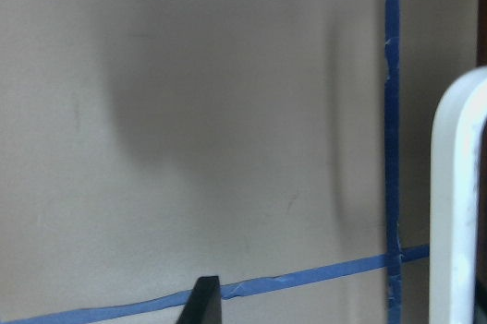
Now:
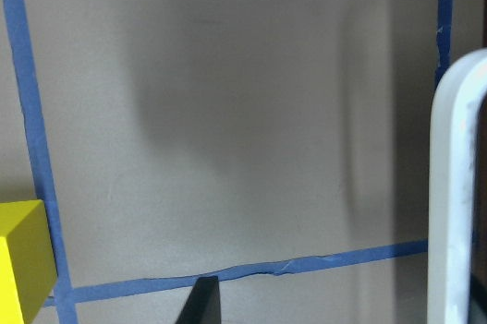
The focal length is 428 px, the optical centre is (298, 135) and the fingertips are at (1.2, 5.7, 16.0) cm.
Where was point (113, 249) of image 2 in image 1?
[45, 279]
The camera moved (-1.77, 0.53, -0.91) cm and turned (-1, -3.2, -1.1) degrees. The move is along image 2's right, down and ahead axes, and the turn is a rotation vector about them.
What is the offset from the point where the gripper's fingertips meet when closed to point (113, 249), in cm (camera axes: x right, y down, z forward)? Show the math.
Same point in image 1: (45, 279)
Lens distortion: small
Corrected for the turn = (45, 279) rotated by (1, 3.2, 1.1) degrees = (75, 262)
Shift in x = 75 - 113 = -38 px
Pixels from centre = 75 - 298 = -223 px
Depth = (focal length · move right - pixels from centre · move ahead) / shift = (428 · (-1.77) - (-223) · (-0.91)) / (-38) = (-757.56 - 202.93) / (-38) = -960.49 / (-38) = 25.3 cm
Right of the camera = (x - centre x) · depth / focal length = (113 - 298) · 25.3 / 428 = -10.9 cm
Down from the camera = (y - centre y) · depth / focal length = (249 - 135) · 25.3 / 428 = 6.7 cm
Offset = (right, down, depth) - fingertips = (-10.9, 6.7, 25.3) - (1.2, 5.7, 16.0) = (-12.1, 1.0, 9.3) cm
Between the fingers? no
